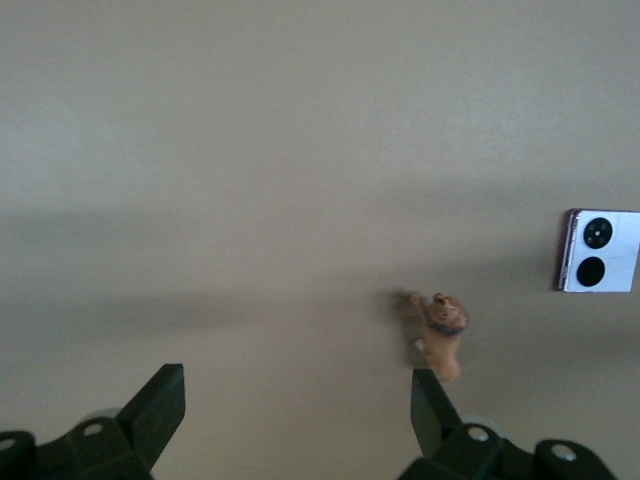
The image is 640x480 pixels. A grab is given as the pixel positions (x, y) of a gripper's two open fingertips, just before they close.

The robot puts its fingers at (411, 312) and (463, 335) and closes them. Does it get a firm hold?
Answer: Yes

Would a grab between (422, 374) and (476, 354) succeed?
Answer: No

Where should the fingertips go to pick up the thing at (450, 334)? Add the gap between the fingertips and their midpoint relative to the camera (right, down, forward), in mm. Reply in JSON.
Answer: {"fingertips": [[414, 340], [465, 334]], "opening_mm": 52, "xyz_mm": [114, 91, 377]}

